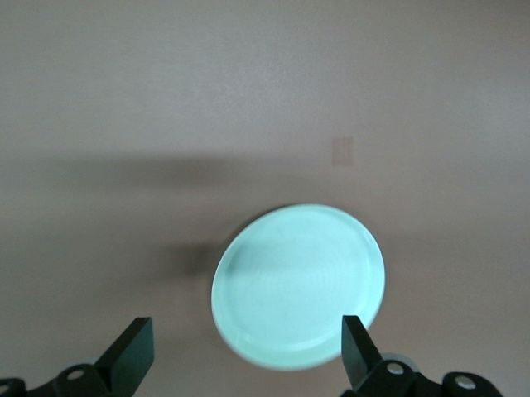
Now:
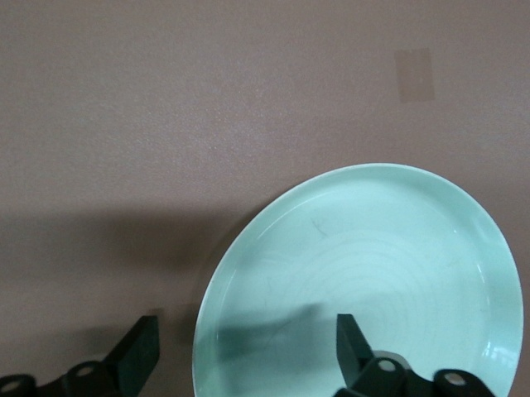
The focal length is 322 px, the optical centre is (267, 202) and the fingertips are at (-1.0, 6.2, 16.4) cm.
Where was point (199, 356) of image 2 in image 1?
[217, 272]
